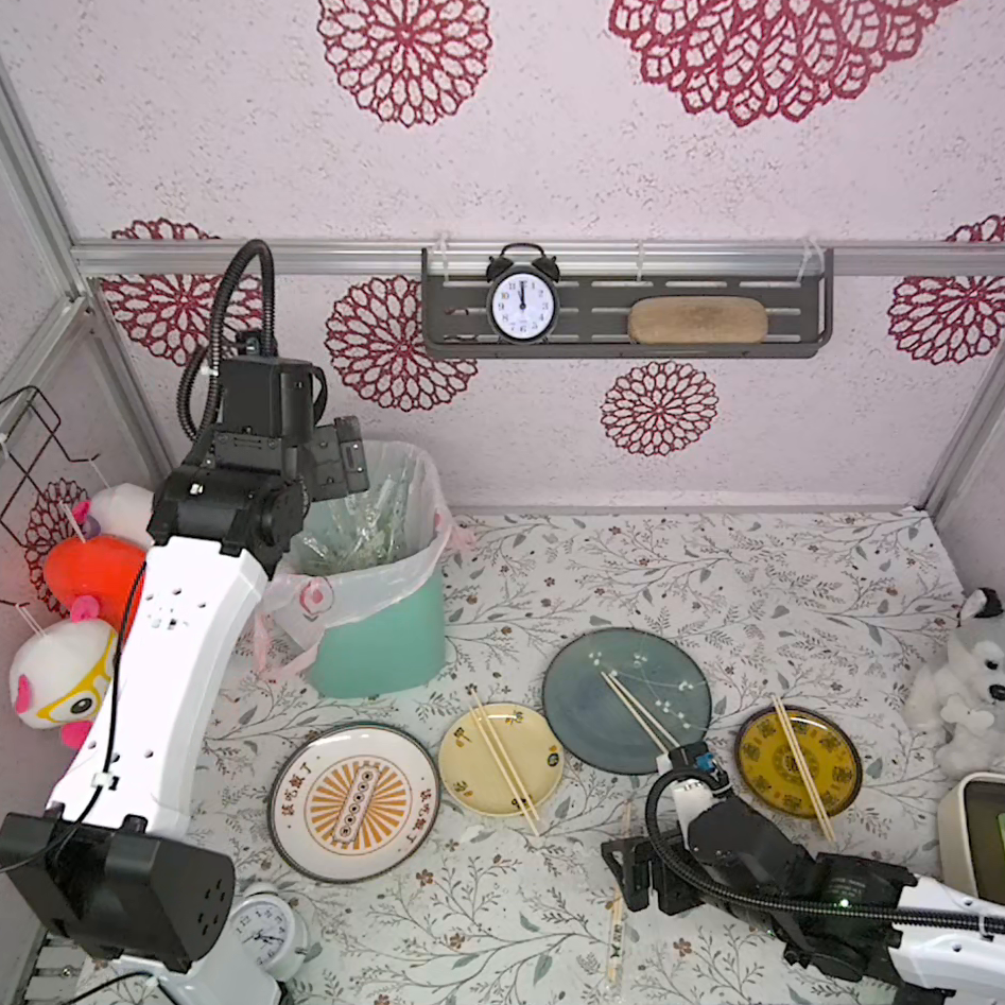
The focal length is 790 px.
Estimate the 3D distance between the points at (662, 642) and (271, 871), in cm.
55.7
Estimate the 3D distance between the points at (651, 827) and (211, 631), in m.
0.380
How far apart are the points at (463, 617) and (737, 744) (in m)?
0.407
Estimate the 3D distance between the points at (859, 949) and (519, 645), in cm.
60.2
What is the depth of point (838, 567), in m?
1.177
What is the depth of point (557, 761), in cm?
95.6
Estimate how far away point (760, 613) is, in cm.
111.7
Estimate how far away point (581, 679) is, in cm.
102.1
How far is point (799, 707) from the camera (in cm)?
101.1
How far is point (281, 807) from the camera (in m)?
0.914
